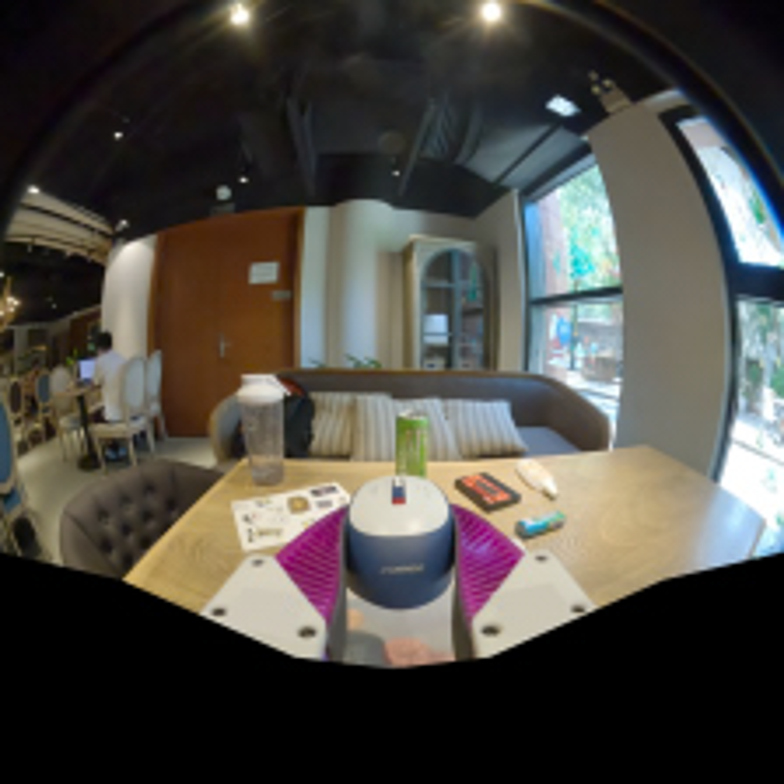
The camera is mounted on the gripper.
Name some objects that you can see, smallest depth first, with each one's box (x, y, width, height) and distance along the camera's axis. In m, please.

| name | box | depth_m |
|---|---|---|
| white plastic object | [469, 550, 126, 108] | 0.069 |
| white plastic object | [200, 556, 126, 106] | 0.070 |
| blue cylindrical object | [514, 511, 50, 28] | 0.396 |
| white sticker sheet | [231, 483, 119, 70] | 0.430 |
| clear plastic bottle | [238, 374, 49, 112] | 0.521 |
| black and red box | [455, 472, 67, 39] | 0.528 |
| green can | [396, 410, 34, 66] | 0.529 |
| white plastic object | [514, 458, 42, 39] | 0.583 |
| striped pillow | [444, 399, 84, 59] | 1.369 |
| striped pillow | [350, 399, 112, 63] | 1.383 |
| black backpack | [231, 396, 84, 62] | 1.420 |
| striped pillow | [308, 392, 80, 66] | 1.514 |
| brown leather sofa | [210, 368, 402, 101] | 1.535 |
| glass door cabinet | [406, 238, 91, 133] | 2.732 |

